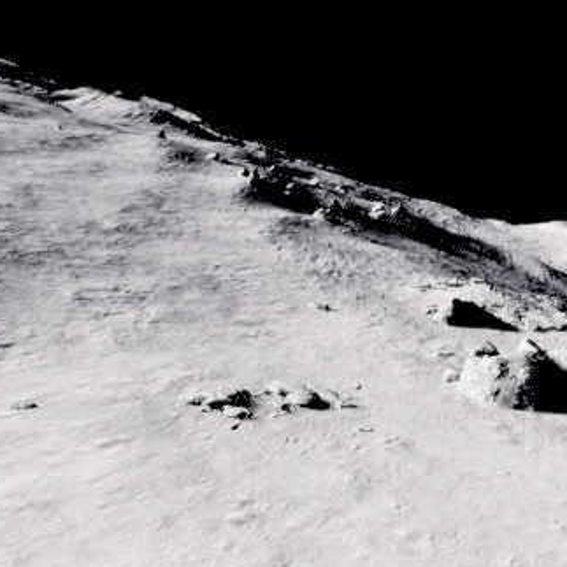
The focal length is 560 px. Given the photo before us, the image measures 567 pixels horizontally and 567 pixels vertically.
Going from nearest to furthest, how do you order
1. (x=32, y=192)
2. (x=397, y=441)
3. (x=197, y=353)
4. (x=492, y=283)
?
1. (x=397, y=441)
2. (x=197, y=353)
3. (x=32, y=192)
4. (x=492, y=283)

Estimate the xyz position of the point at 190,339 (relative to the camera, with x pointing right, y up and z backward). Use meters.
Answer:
(-5.66, -3.37, -32.92)

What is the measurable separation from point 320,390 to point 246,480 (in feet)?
30.9

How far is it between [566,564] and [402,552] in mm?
3385

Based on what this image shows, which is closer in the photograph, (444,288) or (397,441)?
(397,441)

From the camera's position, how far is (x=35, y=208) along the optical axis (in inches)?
2417

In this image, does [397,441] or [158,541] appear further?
[397,441]

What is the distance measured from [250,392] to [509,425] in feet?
32.8

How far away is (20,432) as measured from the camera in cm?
1743

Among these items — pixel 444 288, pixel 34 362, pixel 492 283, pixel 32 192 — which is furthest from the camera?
pixel 492 283

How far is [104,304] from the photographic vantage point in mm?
37865

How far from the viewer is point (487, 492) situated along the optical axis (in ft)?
53.4

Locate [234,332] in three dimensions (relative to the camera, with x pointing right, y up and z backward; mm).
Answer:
(-3335, -3193, -36086)

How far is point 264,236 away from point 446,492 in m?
59.1

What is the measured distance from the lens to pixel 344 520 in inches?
552

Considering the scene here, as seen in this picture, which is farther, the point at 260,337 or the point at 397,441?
the point at 260,337

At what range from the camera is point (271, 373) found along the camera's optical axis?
91.2 feet

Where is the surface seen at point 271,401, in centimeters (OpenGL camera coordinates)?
(-63, -486, -2333)

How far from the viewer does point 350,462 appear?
17.6 metres

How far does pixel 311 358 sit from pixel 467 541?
18.3m

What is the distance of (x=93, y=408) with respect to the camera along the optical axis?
20.5m

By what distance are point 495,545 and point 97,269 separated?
129ft

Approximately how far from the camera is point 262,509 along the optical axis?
46.6 ft
